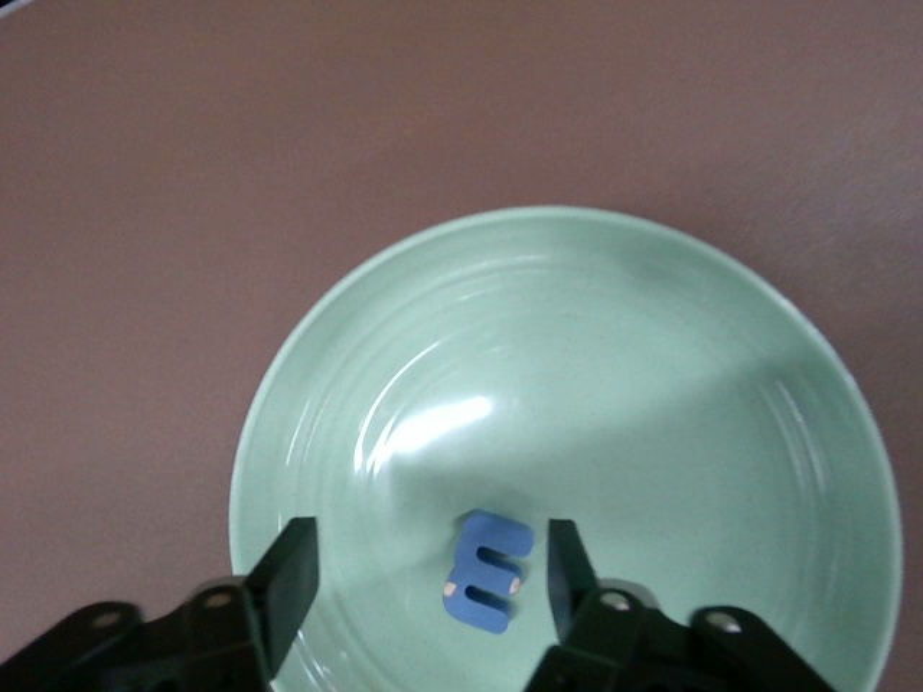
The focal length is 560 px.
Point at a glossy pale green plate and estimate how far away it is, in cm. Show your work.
Pixel: (620, 330)
Edges: (238, 449), (884, 449)
Apparent size = 884 - 238 = 646 px
Actual size ≈ 19.2 cm
Depth = focal length × actual size / apparent size = 560 × 19.2 / 646 = 16.6 cm
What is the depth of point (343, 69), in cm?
20.6
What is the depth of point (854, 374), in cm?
17.9
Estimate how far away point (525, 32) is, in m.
0.196
